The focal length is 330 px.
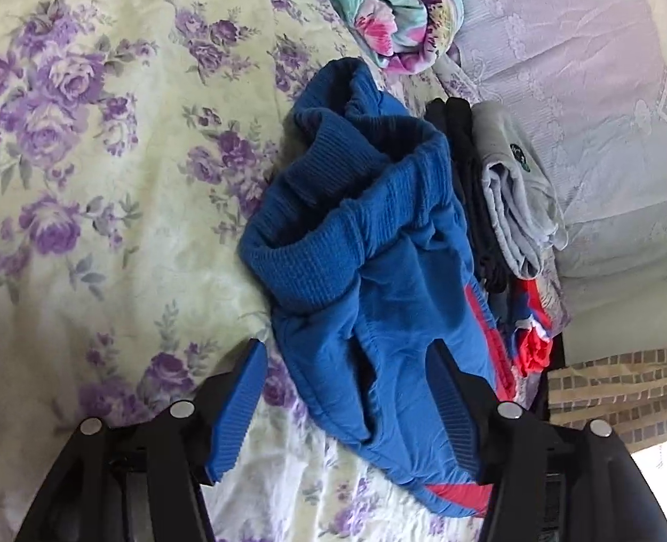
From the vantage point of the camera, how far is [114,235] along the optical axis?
81 millimetres

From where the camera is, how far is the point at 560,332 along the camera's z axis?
94.6 centimetres

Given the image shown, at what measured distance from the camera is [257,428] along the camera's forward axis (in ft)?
0.357

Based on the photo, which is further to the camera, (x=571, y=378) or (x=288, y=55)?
(x=571, y=378)

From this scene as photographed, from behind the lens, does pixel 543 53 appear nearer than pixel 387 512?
No

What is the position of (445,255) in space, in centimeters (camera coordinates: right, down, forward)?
(5.1, -0.7, 14.2)

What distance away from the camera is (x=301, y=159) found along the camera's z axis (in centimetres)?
13.4

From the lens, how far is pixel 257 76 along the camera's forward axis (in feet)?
0.469

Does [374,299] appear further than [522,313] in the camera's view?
No

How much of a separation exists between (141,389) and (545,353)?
0.757 meters

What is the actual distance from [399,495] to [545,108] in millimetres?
787

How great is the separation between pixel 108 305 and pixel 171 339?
0.90 inches

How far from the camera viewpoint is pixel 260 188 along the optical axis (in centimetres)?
13.4

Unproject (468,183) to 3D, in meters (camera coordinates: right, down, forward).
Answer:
(0.161, -0.105, 0.359)

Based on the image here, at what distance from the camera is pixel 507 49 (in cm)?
51.1

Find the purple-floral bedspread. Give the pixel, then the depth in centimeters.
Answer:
[84, 127], 7.3 centimeters

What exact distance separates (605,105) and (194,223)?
0.863 metres

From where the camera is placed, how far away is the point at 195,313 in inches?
3.94
